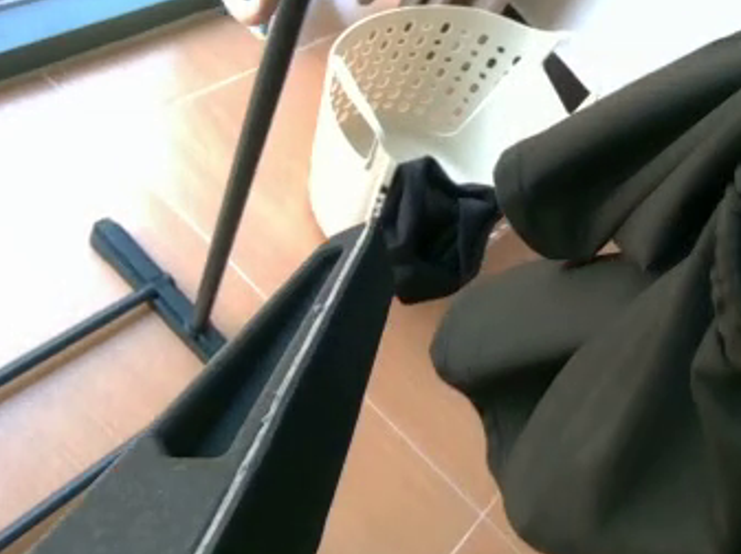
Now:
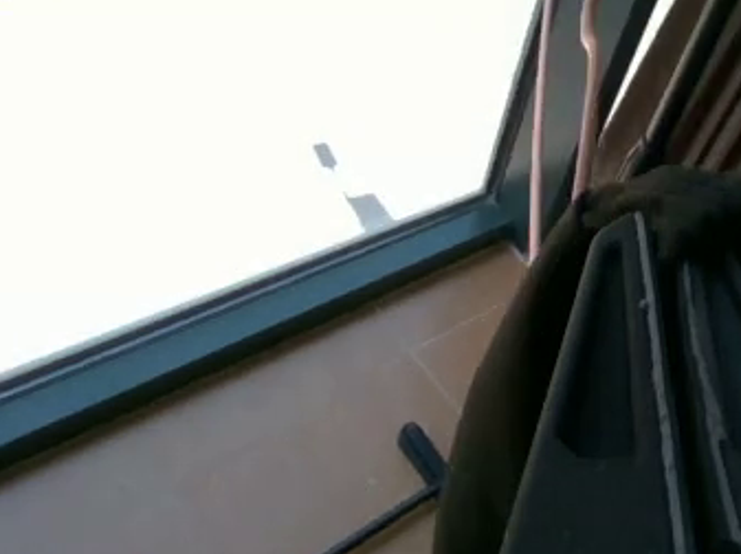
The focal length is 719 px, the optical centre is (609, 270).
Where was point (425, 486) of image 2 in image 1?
[131, 292]
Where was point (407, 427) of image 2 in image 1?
[101, 225]
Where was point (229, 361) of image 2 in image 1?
out of view
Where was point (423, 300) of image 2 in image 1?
[119, 69]
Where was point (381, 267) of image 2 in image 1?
[52, 22]
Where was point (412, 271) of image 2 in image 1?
[100, 31]
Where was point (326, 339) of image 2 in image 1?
out of view
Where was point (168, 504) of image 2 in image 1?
out of view
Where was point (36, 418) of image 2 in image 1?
out of view
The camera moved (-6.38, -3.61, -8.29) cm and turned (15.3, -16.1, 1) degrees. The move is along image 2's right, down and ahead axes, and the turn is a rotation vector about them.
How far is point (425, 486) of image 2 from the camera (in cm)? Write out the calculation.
Same point in image 1: (131, 292)
Lens distortion: too large to triangulate
Depth ≈ 119.2 cm
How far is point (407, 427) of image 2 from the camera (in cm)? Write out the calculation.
Same point in image 1: (101, 225)
Lens distortion: too large to triangulate
Depth ≈ 123.6 cm
